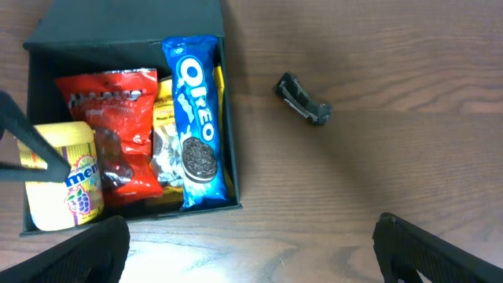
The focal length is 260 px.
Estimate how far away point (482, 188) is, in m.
0.354
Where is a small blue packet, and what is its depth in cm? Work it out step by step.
Pixel: (189, 51)
Opposite edges: (189, 37), (199, 208)
Size in the image = √((199 - 189)² + (208 - 37)²) = 171 px
True size ≈ 17.3 cm
Depth = focal length · true size / size in the image = 260 · 17.3 / 171 = 26.3 cm
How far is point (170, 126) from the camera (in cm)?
27.4
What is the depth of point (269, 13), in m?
0.375
